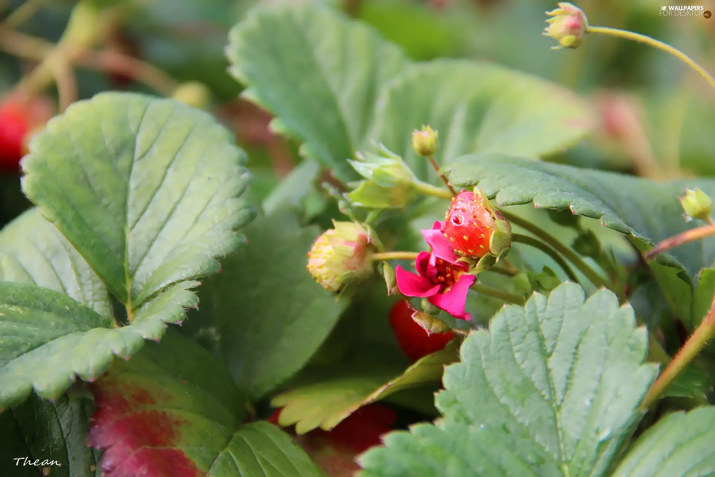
- how far away is the pink flower seen at (438,283) from the camera in this shot
- 24.7 centimeters
- Please tell me whether pixel (44,378) or the curved stalk seen at (559,249) is farther from the camera.
- the curved stalk seen at (559,249)
- what is the distance from camera to the green leaf seen at (140,191) minus the distance to pixel (617,370)
- 4.2 centimeters
- Give the depth of pixel (558,200) relative to the camera.
- 22.3 centimeters
